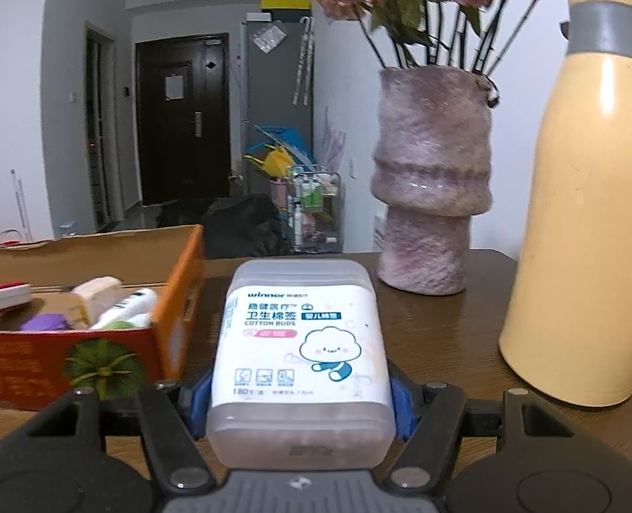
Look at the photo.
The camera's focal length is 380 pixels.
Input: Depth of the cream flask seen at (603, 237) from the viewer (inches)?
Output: Approximately 7.5 in.
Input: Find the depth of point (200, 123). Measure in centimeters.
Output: Approximately 426.7 cm.
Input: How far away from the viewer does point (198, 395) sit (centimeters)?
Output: Approximately 10.0 cm.
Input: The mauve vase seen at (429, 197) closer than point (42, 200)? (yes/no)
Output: Yes.
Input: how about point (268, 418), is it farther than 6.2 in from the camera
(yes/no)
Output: No.
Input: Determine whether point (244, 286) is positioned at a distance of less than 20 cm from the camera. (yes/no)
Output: Yes.
